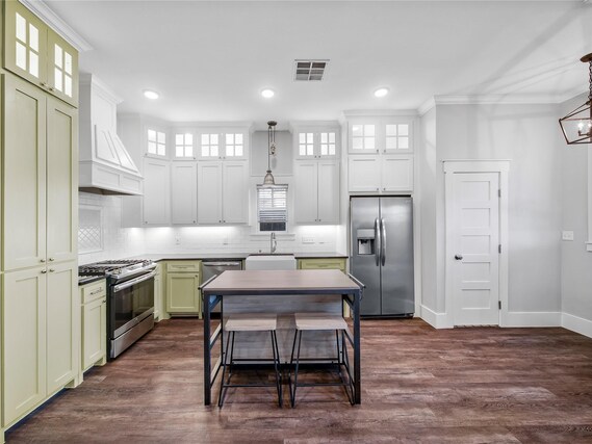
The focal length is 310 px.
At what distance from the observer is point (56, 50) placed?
2343 mm

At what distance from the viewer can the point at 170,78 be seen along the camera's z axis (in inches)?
133

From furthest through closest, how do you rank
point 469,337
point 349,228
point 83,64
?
point 349,228 > point 469,337 > point 83,64

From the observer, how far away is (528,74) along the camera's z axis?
3521 millimetres

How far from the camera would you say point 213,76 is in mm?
3333

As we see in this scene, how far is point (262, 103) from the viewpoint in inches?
162

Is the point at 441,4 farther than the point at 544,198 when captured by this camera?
No

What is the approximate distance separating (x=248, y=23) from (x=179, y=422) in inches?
120

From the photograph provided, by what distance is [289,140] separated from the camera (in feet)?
17.3

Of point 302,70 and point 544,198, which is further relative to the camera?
point 544,198

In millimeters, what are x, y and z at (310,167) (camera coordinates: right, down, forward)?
(217, -844, 4883)

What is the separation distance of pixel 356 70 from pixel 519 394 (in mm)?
3266

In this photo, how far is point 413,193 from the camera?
4557 millimetres

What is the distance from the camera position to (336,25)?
2546 mm

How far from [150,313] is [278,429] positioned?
249 cm

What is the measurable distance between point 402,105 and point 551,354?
3.35 m

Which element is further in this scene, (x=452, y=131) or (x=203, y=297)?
(x=452, y=131)

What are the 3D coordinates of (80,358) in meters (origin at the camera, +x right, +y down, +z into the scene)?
(-1.88, 1.19, 2.63)

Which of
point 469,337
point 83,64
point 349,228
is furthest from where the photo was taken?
point 349,228

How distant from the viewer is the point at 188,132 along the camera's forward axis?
484 cm

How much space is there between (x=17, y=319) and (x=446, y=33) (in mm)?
3884

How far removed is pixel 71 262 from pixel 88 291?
1.33ft

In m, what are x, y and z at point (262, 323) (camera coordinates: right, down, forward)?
(-0.26, 0.78, 2.37)
